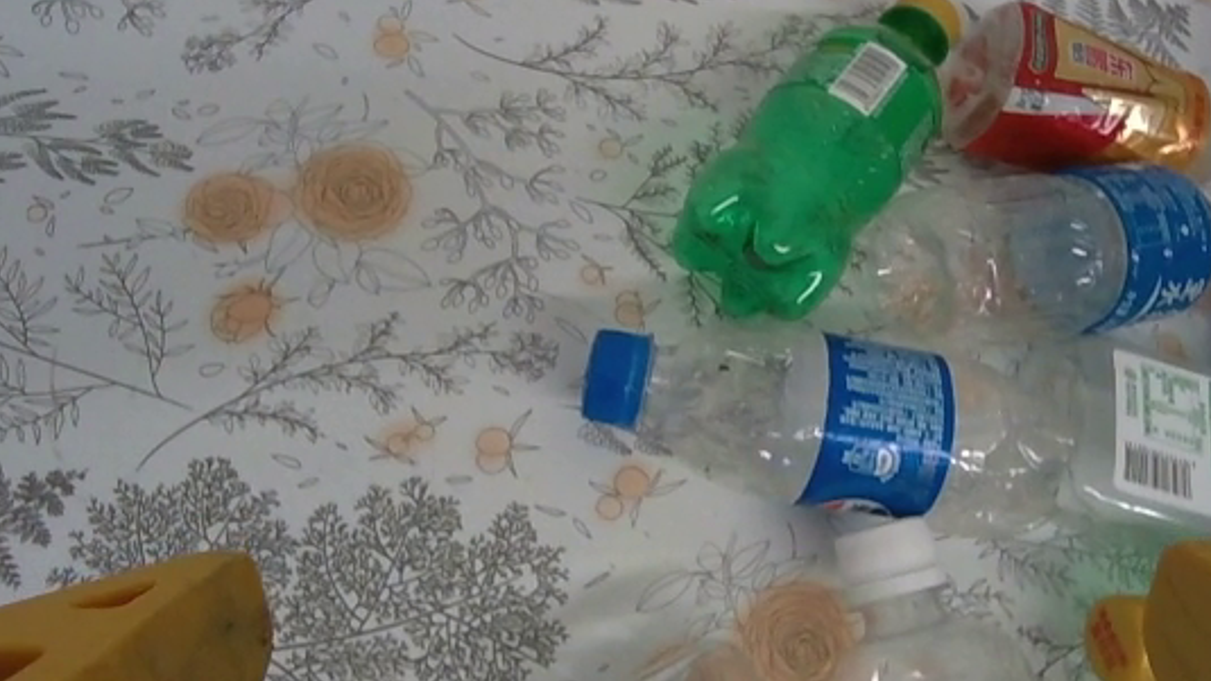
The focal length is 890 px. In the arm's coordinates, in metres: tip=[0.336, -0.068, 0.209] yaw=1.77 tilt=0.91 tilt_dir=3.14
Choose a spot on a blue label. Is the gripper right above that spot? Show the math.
Blue label: at (886, 451)
Spot straight below the gripper: (544, 653)
Offset right in the picture ≈ 0.096 m
Offset up in the picture ≈ 0.054 m
Picture right, in the arm's axes = (cos(yaw), sin(yaw)) = (cos(1.77), sin(1.77)) = (-0.198, 0.980)
Picture up, in the arm's axes = (-sin(yaw), cos(yaw)) = (-0.980, -0.198)
Move = offset right × picture right + offset up × picture up = 0.096 × (-0.198, 0.980) + 0.054 × (-0.980, -0.198) = (-0.072, 0.083) m
New position = tip + move = (0.336, -0.068) + (-0.072, 0.083) = (0.264, 0.015) m
Distance to move = √((-0.072)² + 0.083²) = 0.110 m
Lined up (within 0.02 m)? 0.110 ≥ 0.02, so no
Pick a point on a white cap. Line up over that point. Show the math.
White cap: at (890, 559)
Spot straight below the gripper: (544, 653)
Offset right in the picture ≈ 0.099 m
Offset up in the picture ≈ 0.024 m
Picture right, in the arm's axes = (cos(yaw), sin(yaw)) = (cos(1.77), sin(1.77)) = (-0.198, 0.980)
Picture up, in the arm's axes = (-sin(yaw), cos(yaw)) = (-0.980, -0.198)
Move = offset right × picture right + offset up × picture up = 0.099 × (-0.198, 0.980) + 0.024 × (-0.980, -0.198) = (-0.043, 0.092) m
New position = tip + move = (0.336, -0.068) + (-0.043, 0.092) = (0.293, 0.024) m
Distance to move = √((-0.043)² + 0.092²) = 0.102 m
Lined up before moving (within 0.02 m)? 0.102 ≥ 0.02, so no
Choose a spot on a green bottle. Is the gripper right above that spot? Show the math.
Green bottle: at (775, 209)
Spot straight below the gripper: (544, 653)
Offset right in the picture ≈ 0.062 m
Offset up in the picture ≈ 0.132 m
Picture right, in the arm's axes = (cos(yaw), sin(yaw)) = (cos(1.77), sin(1.77)) = (-0.198, 0.980)
Picture up, in the arm's axes = (-sin(yaw), cos(yaw)) = (-0.980, -0.198)
Move = offset right × picture right + offset up × picture up = 0.062 × (-0.198, 0.980) + 0.132 × (-0.980, -0.198) = (-0.142, 0.035) m
New position = tip + move = (0.336, -0.068) + (-0.142, 0.035) = (0.194, -0.033) m
Distance to move = √((-0.142)² + 0.035²) = 0.146 m
Lined up (within 0.02 m)? 0.146 ≥ 0.02, so no
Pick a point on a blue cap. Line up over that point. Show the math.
Blue cap: at (619, 363)
Spot straight below the gripper: (544, 653)
Offset right in the picture ≈ 0.014 m
Offset up in the picture ≈ 0.082 m
Picture right, in the arm's axes = (cos(yaw), sin(yaw)) = (cos(1.77), sin(1.77)) = (-0.198, 0.980)
Picture up, in the arm's axes = (-sin(yaw), cos(yaw)) = (-0.980, -0.198)
Move = offset right × picture right + offset up × picture up = 0.014 × (-0.198, 0.980) + 0.082 × (-0.980, -0.198) = (-0.083, -0.003) m
New position = tip + move = (0.336, -0.068) + (-0.083, -0.003) = (0.253, -0.071) m
Distance to move = √((-0.083)² + (-0.003)²) = 0.083 m
Lined up before moving (within 0.02 m)? 0.083 ≥ 0.02, so no
